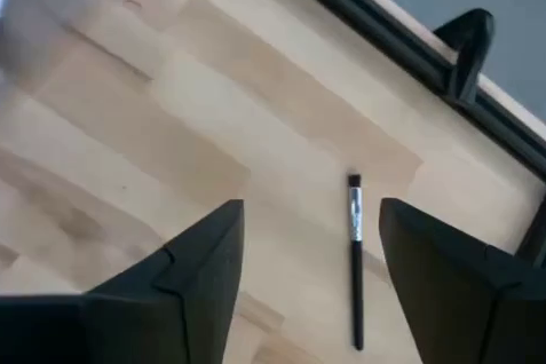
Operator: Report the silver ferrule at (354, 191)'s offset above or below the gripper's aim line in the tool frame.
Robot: down: 7.6 centimetres
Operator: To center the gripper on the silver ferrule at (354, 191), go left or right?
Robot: right
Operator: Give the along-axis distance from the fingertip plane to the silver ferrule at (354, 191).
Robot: about 17.4 centimetres
